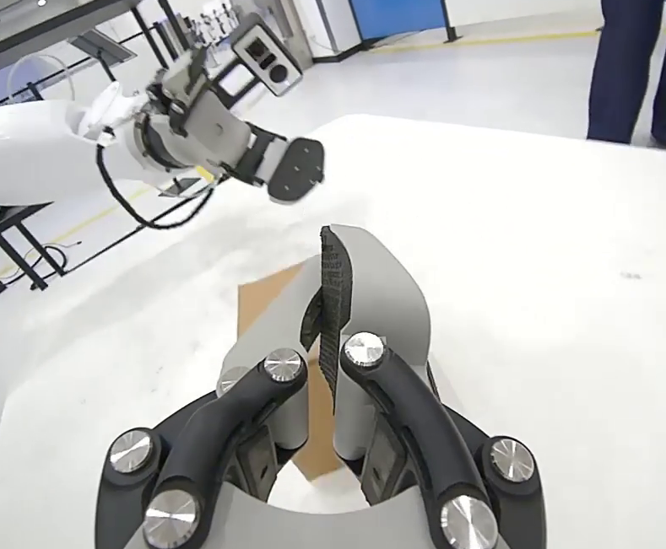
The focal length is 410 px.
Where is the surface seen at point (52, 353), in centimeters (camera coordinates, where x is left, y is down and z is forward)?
(30.8, 8.8, 43.2)

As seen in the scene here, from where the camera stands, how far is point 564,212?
1.025 feet

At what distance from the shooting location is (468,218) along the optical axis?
0.35 metres

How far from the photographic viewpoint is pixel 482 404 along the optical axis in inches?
8.78

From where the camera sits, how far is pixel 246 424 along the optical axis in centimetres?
7.5

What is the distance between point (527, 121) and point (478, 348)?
6.472 ft

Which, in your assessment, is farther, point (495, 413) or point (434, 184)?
point (434, 184)

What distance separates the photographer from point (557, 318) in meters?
0.25

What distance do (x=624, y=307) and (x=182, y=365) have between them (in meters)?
0.32

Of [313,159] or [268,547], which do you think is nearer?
[268,547]

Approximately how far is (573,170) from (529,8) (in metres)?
3.23

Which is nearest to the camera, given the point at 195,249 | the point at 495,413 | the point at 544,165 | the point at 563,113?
the point at 495,413

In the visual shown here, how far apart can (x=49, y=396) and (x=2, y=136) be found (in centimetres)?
24.2

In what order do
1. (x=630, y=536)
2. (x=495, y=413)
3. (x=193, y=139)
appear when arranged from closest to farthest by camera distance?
(x=630, y=536)
(x=495, y=413)
(x=193, y=139)

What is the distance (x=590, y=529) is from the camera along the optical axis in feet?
0.54

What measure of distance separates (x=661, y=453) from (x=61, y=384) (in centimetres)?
45.7

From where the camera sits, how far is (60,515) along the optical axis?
0.27 meters

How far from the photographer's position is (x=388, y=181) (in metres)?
0.46

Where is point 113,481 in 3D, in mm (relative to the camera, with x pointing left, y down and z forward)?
(38, 35, 68)

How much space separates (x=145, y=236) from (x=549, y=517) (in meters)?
0.59

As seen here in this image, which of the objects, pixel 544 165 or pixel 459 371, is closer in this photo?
pixel 459 371

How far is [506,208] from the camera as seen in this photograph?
34.3 centimetres

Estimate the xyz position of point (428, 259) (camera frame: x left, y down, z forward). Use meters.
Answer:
(-0.069, -0.009, 0.331)
